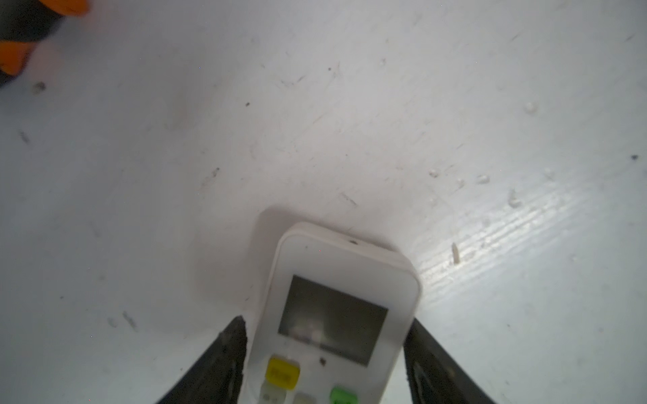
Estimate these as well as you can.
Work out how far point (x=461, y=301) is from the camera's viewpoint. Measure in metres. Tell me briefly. Point (x=461, y=301) appears at a camera distance of 0.094 meters.
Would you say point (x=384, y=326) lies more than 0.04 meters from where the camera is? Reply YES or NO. YES
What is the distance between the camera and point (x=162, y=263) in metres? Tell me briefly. Along the camera's viewing axis, point (x=162, y=263) is 0.109 meters out.
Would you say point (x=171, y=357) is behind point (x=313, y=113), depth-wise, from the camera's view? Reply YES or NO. YES
